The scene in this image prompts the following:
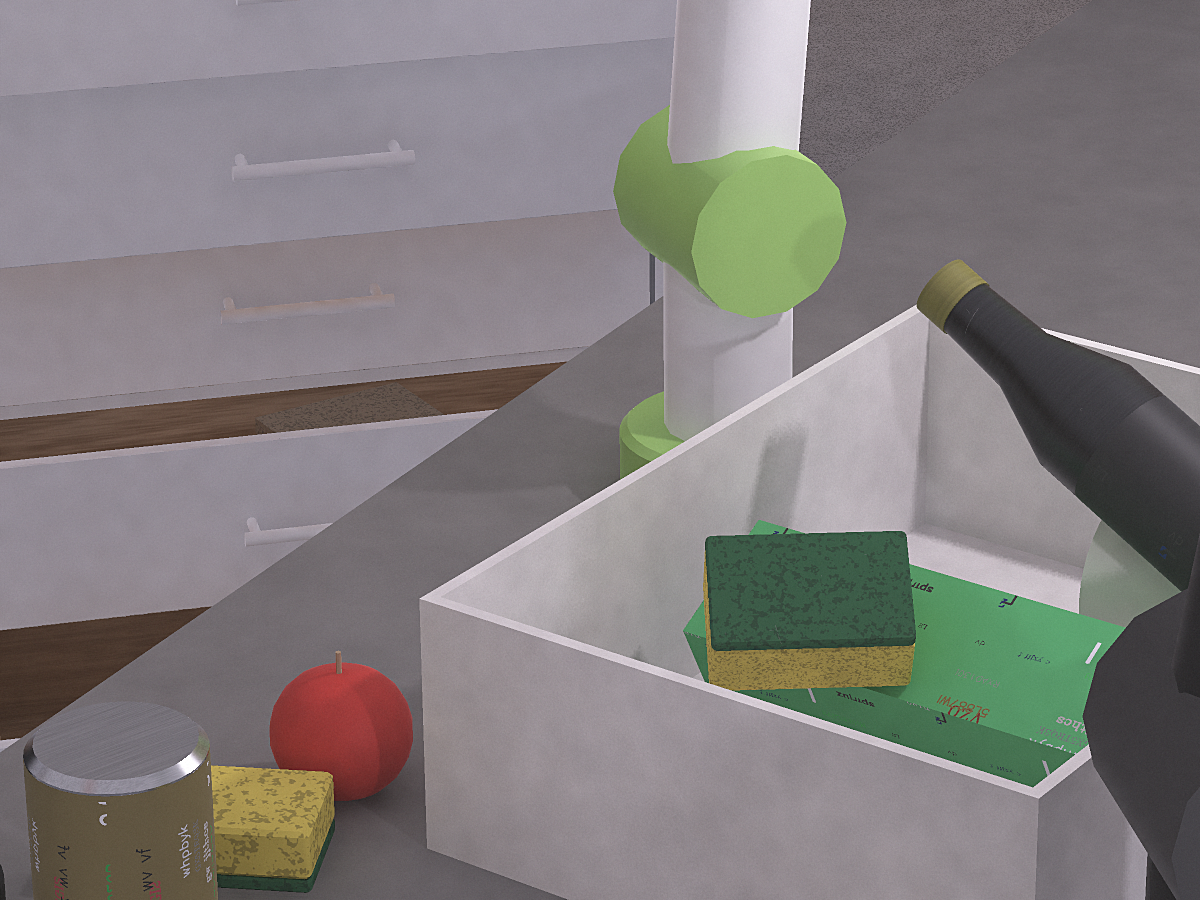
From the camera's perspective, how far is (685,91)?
6.786 ft

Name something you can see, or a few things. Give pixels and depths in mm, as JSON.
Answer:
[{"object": "sponge", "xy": [808, 610], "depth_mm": 1798}]

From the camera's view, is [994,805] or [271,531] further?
[271,531]

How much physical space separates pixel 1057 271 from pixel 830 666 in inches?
26.60

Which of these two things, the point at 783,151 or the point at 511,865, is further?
the point at 783,151

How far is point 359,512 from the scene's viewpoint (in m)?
2.15

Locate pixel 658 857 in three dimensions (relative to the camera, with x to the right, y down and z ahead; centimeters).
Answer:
(2.4, 16.8, 175.7)

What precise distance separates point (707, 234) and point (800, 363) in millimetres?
269

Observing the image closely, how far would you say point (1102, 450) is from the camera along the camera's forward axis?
1.88 meters

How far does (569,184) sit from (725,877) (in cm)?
152.1

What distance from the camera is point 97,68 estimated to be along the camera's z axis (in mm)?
3021

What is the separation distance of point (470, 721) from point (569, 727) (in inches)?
2.11

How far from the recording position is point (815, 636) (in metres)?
1.79

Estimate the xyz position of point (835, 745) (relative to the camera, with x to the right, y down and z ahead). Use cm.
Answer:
(9.3, 11.6, 167.8)

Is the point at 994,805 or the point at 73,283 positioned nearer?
the point at 994,805

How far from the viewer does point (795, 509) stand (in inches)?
79.28

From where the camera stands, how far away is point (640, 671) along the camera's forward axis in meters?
1.73

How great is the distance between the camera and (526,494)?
2.17 meters
